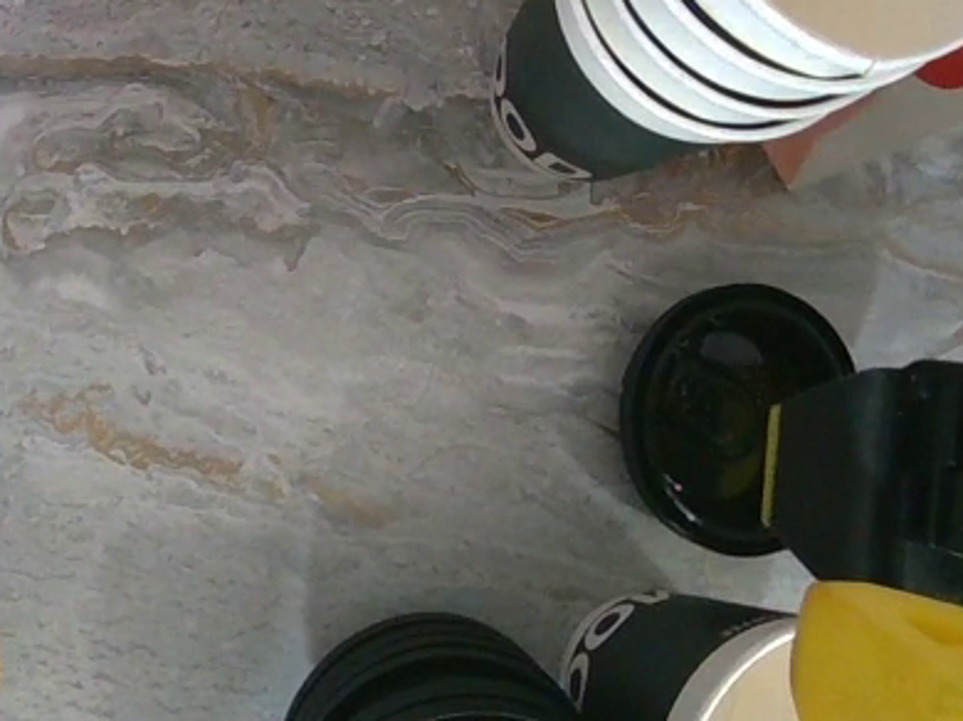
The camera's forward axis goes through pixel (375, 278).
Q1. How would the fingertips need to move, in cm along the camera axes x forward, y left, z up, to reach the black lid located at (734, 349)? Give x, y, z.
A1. (24.8, -12.5, 1.0)

